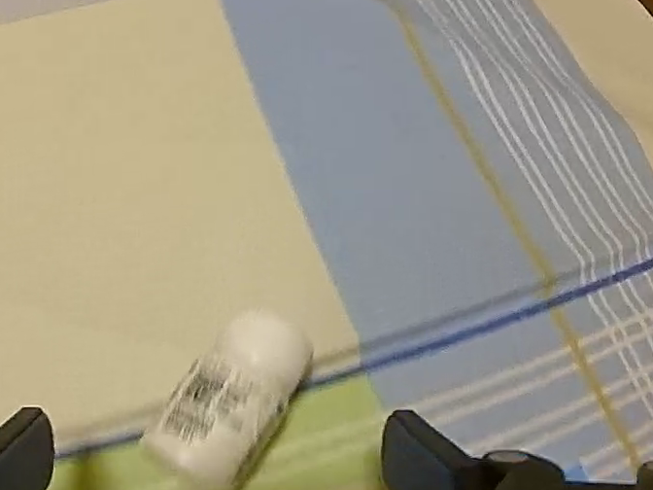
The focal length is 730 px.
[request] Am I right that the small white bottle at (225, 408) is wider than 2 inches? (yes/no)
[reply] No.
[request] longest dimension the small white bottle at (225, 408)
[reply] Approximately 1.9 inches.
